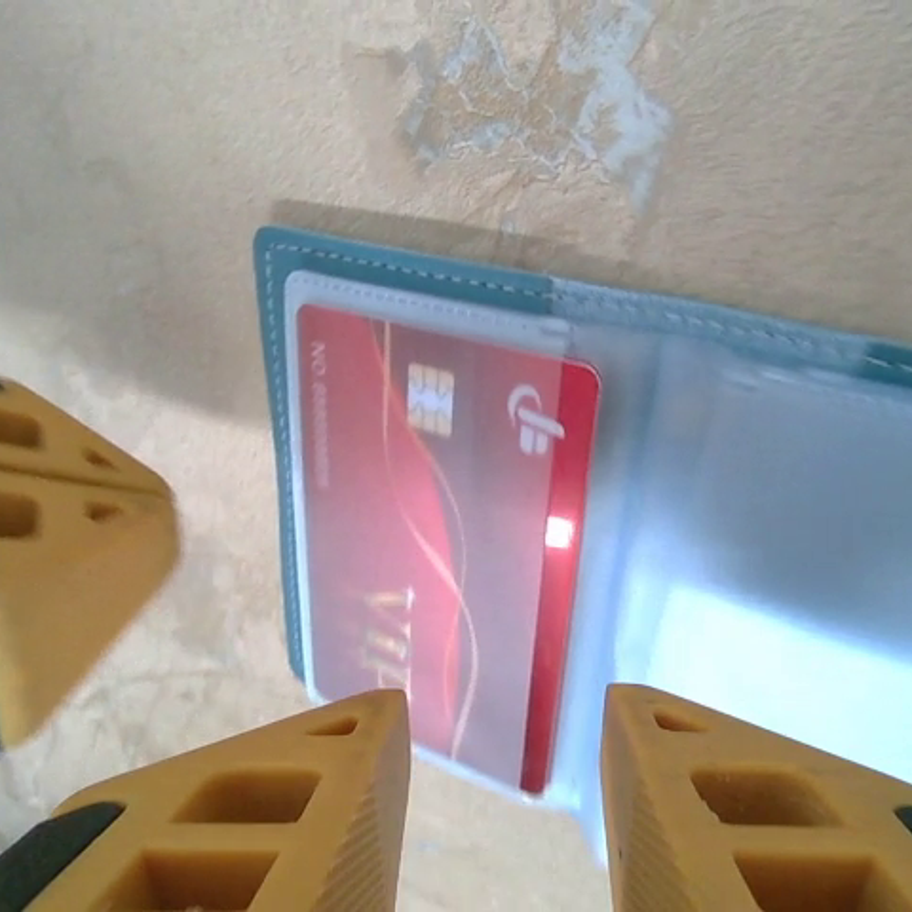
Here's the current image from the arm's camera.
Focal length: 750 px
What tool-frame translation puts the tip on the card holder seen at <846, 536> in centimeters? Roughly is fine. 5 right, 1 up and 2 forward
How far does the TCP still need to travel forward to reach the level of the red credit card seen at <445, 445> in centimeters? Roughly is fine. Just the number. 4
If I want the fingers aimed exactly at the red credit card seen at <445, 445>, how do I shift them without going forward in centimeters? Roughly is fine. 1 left and 2 up
